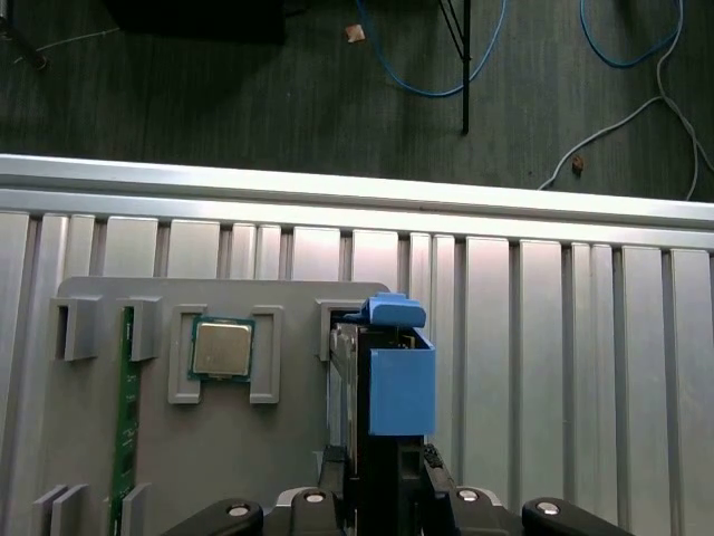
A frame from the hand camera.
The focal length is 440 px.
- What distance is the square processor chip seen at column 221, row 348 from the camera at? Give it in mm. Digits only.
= 262
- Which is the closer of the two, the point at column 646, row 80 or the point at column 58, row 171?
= point at column 58, row 171
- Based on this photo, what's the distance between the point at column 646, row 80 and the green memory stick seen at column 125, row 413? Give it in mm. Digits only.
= 1579
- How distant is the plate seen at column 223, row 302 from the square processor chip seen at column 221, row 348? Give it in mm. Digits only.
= 29
